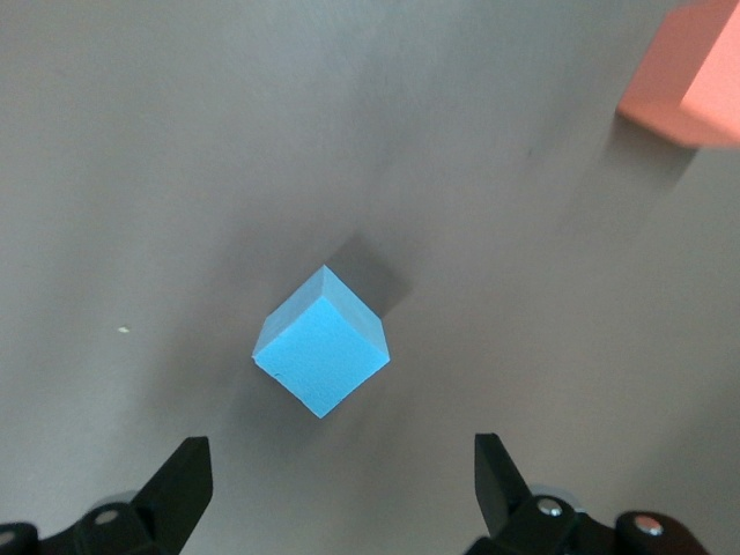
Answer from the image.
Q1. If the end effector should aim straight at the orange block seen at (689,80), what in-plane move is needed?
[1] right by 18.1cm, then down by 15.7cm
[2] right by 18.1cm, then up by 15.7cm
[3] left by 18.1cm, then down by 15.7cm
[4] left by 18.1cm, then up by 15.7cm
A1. 2

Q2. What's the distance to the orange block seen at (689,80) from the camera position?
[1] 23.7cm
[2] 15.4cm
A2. 1

